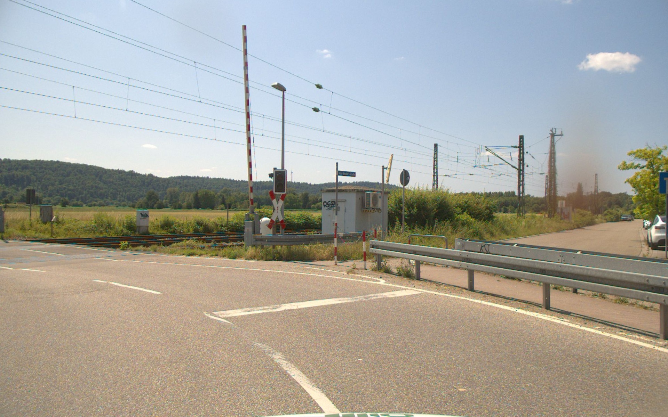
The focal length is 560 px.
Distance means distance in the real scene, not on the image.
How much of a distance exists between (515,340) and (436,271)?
23.1 ft

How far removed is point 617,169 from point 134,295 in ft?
123

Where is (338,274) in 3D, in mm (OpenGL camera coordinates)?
(-39, -1571, -13279)

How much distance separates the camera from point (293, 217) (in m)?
50.0

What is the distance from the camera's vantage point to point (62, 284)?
1175 centimetres

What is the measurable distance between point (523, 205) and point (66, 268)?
4855 cm

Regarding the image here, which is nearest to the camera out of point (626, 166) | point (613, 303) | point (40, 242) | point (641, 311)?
point (641, 311)

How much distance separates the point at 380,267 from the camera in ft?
46.1

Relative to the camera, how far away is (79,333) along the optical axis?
7037mm

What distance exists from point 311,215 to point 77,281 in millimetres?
40631

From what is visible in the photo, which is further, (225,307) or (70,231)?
(70,231)

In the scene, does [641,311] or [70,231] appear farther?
[70,231]

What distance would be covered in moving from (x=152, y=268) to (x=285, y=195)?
17.2 ft

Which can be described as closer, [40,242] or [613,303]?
[613,303]

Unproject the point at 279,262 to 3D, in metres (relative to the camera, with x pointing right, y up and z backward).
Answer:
(-1.84, -1.68, -17.26)

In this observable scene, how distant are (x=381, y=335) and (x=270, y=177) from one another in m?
12.6

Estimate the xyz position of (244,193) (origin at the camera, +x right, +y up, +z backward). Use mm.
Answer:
(-3250, 400, -19265)

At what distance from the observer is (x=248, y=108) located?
62.5ft

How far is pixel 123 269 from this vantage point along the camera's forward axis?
15108 millimetres

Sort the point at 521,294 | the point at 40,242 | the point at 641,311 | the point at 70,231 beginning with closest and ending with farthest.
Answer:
the point at 641,311 → the point at 521,294 → the point at 40,242 → the point at 70,231

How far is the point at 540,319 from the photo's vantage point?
761cm

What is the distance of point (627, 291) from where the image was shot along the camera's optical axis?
6.99 meters

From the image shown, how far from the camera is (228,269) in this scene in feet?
48.8
